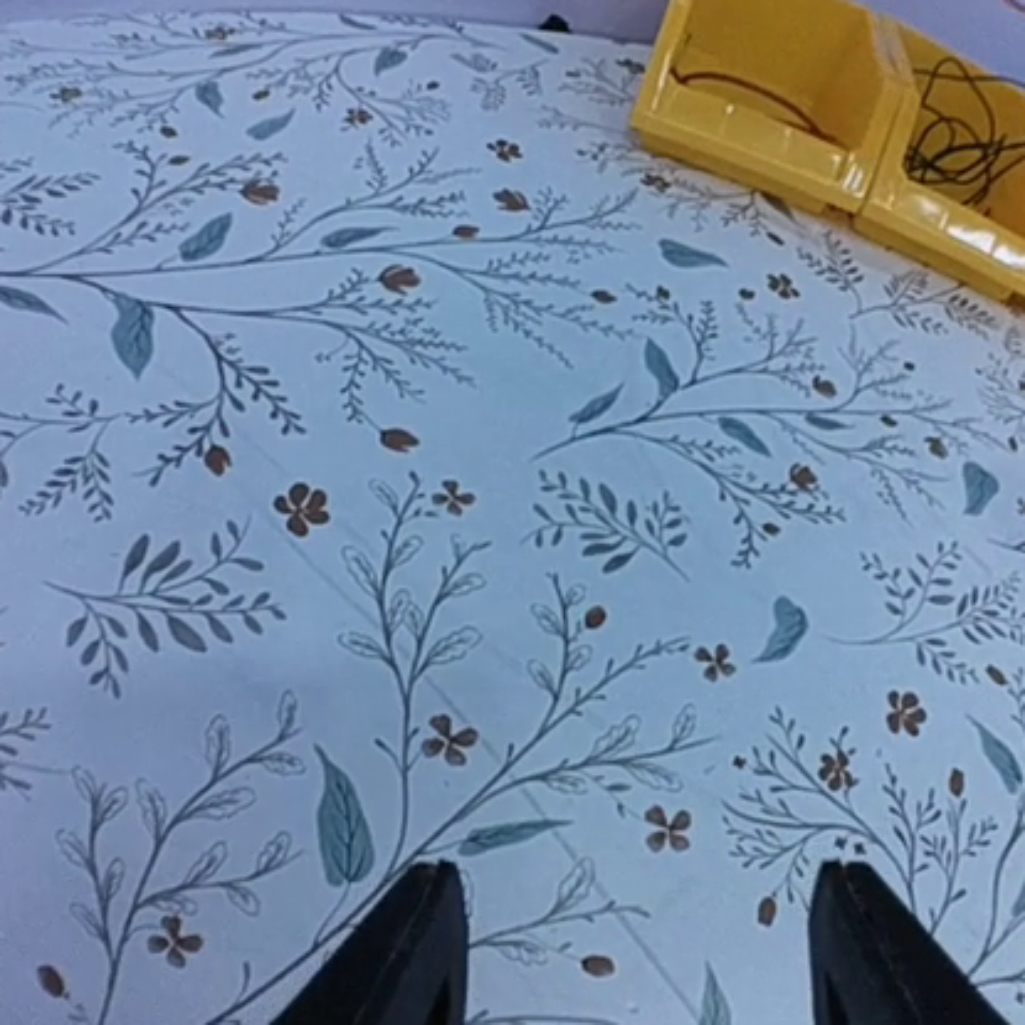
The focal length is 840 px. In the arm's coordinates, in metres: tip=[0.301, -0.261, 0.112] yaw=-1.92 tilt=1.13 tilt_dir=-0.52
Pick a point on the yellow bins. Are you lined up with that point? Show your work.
Yellow bins: at (719, 142)
Where the gripper would land if lowered straight down: (480, 959)
Error right in the picture ≈ 0.069 m
Error up in the picture ≈ 0.336 m
Picture right, in the arm's axes = (cos(yaw), sin(yaw)) = (cos(-1.92), sin(-1.92)) = (-0.342, -0.940)
Picture up, in the arm's axes = (-sin(yaw), cos(yaw)) = (0.940, -0.342)
Move = error right * picture right + error up * picture up = 0.069 * (-0.342, -0.940) + 0.336 * (0.940, -0.342) = (0.292, -0.180) m
Target = tip + move = (0.301, -0.261) + (0.292, -0.180) = (0.593, -0.441) m
Length of the move = sqrt(0.292^2 + (-0.180)^2) = 0.343 m
Lined up (within 0.02 m)? 0.343 >= 0.02, so no
